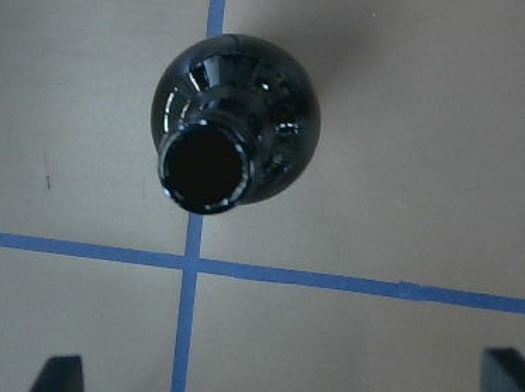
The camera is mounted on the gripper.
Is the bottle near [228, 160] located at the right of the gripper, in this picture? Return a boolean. false
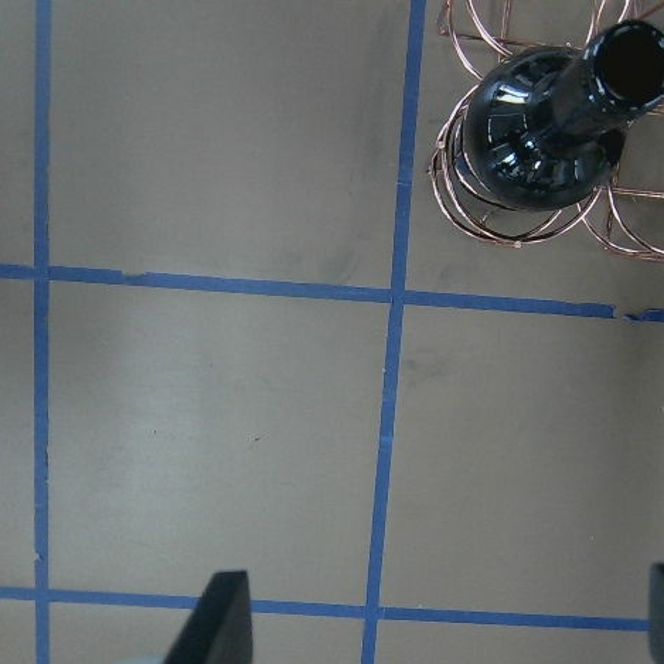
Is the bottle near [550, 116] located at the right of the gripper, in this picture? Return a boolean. true
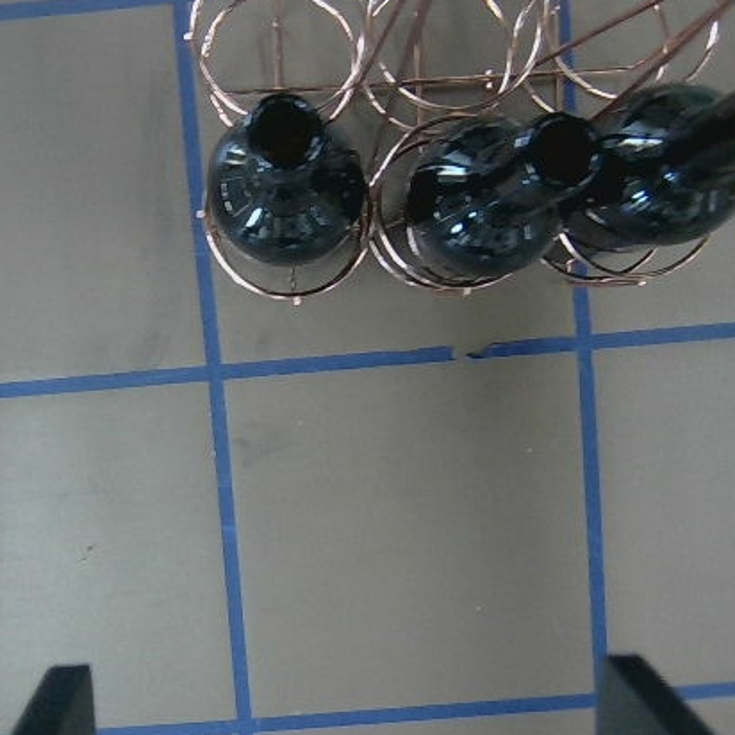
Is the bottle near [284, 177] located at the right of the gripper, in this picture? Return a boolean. false
